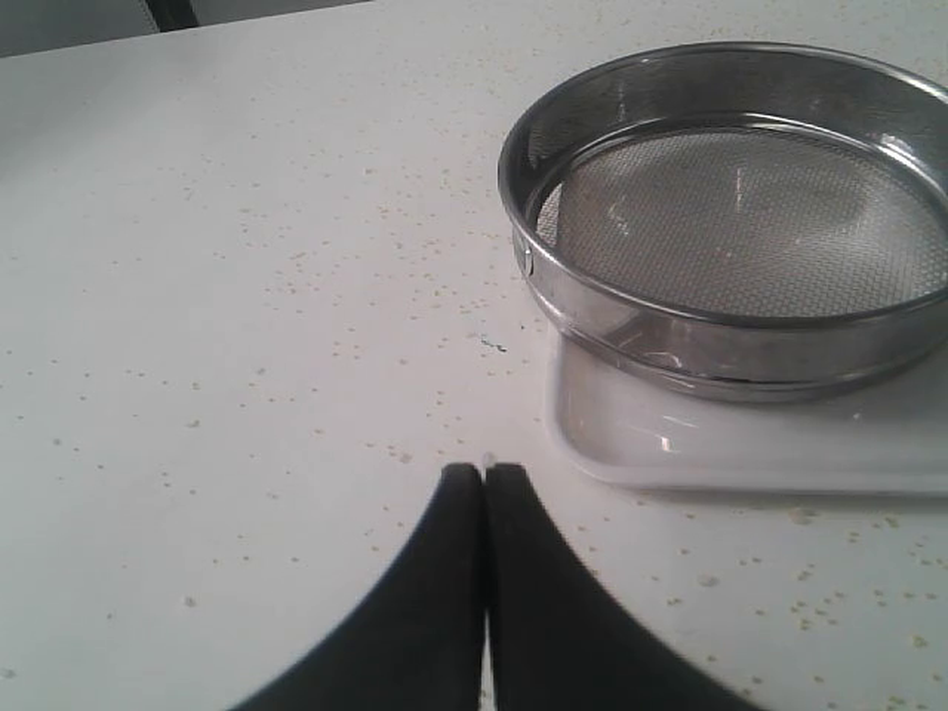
(1) Taking the white tray at (877, 440) as the fixed target, in which direction, right or left, must the sieve travel within the frame?
Solution: right
(2) To put the white tray at (877, 440) at the sieve, which way in the frame must it move? Answer with up or down.
Solution: up
